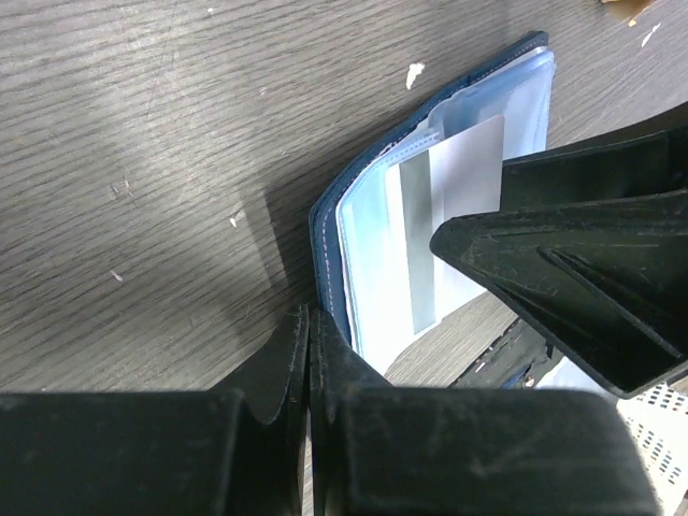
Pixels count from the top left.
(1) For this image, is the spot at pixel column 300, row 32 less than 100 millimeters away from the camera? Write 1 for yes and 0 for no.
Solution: 0
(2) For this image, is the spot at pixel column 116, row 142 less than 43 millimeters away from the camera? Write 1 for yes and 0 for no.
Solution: 0
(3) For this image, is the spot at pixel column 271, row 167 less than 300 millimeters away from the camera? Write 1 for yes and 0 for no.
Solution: 1
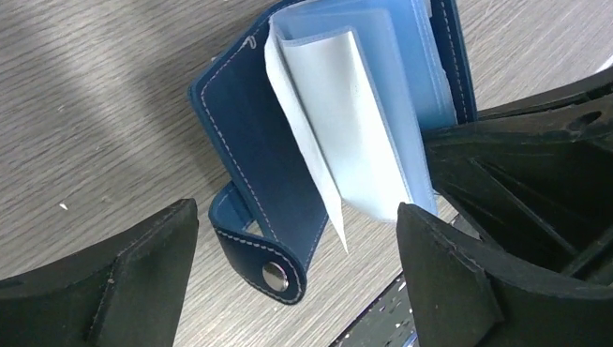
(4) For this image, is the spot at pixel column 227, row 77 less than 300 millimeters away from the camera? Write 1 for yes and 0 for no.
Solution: 1
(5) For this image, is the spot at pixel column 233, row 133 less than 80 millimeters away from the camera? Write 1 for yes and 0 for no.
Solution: 0
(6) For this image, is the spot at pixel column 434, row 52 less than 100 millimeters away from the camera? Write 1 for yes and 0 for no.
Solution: 0
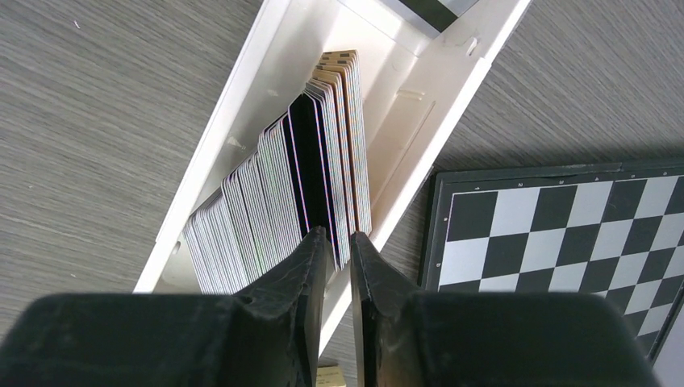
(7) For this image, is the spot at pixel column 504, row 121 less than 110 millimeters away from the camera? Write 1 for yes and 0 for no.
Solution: 0
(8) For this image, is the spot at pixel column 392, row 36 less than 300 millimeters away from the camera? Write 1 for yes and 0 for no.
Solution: 1
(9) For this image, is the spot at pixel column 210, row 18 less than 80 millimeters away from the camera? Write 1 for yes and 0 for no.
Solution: 0
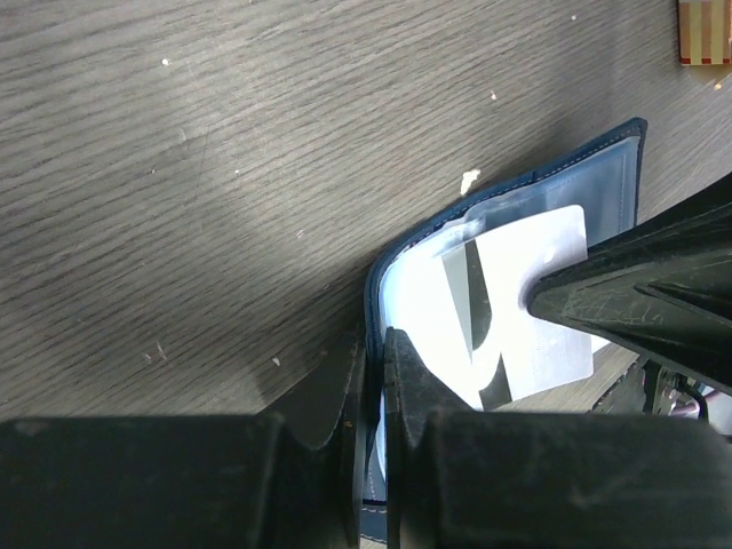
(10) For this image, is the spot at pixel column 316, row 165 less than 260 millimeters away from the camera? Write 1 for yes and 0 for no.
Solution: 1
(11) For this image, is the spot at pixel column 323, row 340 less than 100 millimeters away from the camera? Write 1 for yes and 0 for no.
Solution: 0
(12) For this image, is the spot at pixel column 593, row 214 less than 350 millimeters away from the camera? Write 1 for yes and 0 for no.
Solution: 1
